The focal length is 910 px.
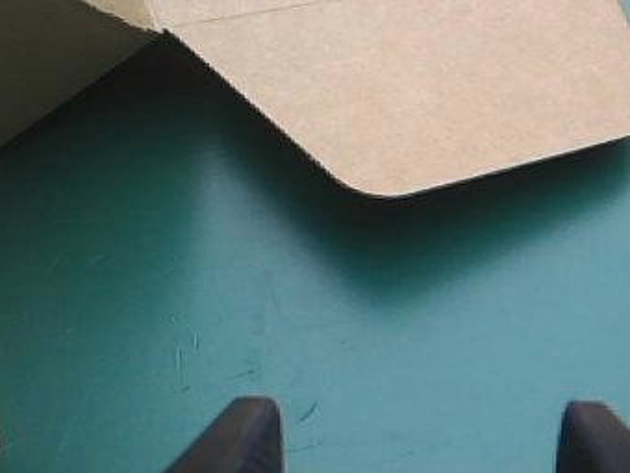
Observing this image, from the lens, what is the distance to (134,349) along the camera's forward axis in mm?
302

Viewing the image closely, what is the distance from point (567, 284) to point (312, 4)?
13.1 cm

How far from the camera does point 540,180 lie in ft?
1.039

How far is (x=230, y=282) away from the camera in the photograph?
0.310 meters

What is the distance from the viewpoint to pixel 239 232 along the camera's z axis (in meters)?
0.319

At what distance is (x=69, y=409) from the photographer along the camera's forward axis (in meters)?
0.294

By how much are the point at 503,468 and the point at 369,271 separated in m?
0.078

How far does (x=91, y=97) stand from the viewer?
1.157ft

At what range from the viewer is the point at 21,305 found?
31.3cm

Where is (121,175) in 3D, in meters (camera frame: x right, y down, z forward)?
(-0.068, -0.022, 0.336)

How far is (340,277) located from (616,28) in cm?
14.1

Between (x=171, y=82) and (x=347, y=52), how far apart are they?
0.079 metres

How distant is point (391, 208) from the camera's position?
31.8 centimetres

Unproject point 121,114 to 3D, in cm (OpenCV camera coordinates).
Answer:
(-7.1, -4.5, 34.9)

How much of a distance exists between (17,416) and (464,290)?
145 millimetres

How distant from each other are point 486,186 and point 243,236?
0.086 m

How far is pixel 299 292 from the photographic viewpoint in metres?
0.306

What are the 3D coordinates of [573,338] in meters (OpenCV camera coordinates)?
(0.083, 0.033, 0.288)

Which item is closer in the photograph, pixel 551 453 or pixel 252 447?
pixel 252 447
